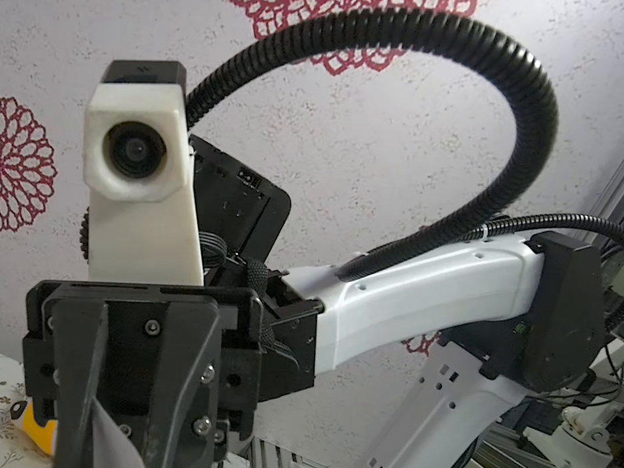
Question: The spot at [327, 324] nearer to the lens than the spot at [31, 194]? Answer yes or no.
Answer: yes

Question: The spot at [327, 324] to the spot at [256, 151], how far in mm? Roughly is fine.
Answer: 432 millimetres

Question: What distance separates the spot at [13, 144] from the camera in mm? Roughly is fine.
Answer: 624 millimetres

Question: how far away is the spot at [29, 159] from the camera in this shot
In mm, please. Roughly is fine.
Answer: 632 millimetres

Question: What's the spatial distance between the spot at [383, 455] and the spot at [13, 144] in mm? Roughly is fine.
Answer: 648 millimetres

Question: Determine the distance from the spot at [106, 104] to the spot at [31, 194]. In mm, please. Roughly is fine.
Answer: 626 millimetres

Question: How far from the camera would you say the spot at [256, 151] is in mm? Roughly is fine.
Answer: 685 millimetres

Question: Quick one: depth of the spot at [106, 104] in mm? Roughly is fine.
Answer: 140 millimetres

